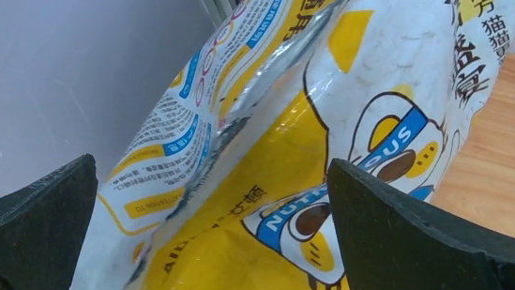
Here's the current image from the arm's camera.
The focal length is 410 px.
State whether the bag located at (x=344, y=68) appears left or right of the gripper.

Right

Teleop check — nudging the hand 5 centimetres forward, would it still be short of the bag?

No

